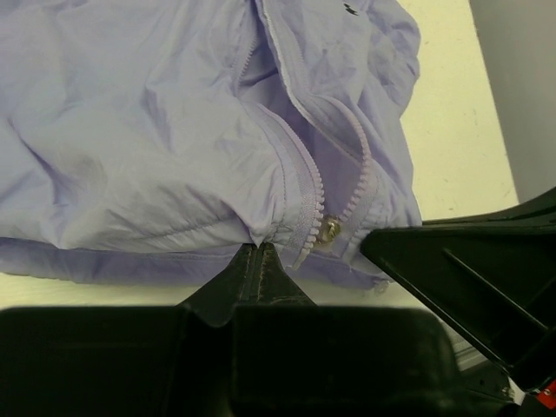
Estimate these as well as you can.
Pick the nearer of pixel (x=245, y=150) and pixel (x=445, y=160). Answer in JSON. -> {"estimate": "pixel (x=245, y=150)"}
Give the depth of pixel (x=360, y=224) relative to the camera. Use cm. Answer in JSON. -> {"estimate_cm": 15.8}
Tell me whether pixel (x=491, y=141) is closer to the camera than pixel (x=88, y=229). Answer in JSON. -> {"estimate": false}
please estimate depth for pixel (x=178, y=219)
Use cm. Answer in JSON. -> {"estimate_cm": 17.1}
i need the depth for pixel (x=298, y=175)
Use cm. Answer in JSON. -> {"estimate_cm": 16.0}
